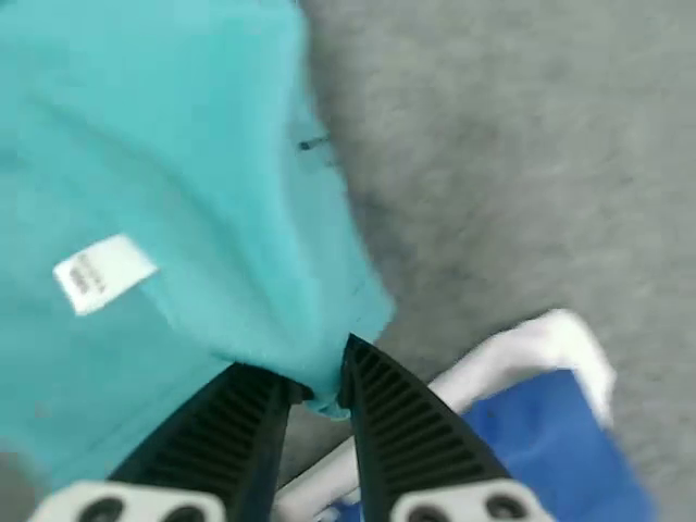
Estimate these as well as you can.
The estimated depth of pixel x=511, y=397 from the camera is 242 mm.
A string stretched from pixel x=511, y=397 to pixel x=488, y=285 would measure 57 mm.
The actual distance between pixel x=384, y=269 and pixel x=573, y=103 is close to 135 mm.
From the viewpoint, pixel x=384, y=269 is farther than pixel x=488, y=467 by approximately 147 mm.
